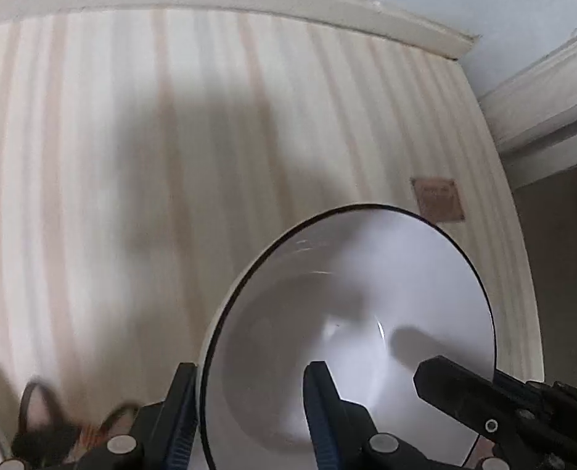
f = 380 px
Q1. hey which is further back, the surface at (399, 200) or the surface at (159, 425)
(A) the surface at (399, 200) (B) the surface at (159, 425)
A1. A

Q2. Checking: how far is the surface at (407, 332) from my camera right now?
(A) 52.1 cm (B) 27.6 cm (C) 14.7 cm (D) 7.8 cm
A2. C

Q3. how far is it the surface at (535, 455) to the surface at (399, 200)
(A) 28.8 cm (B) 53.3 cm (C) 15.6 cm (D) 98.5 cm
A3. A

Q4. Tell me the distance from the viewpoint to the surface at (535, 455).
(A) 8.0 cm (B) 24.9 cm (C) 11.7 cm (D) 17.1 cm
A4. A

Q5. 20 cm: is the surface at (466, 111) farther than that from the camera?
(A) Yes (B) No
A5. A

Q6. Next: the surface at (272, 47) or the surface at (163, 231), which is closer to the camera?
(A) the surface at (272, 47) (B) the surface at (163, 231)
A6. B

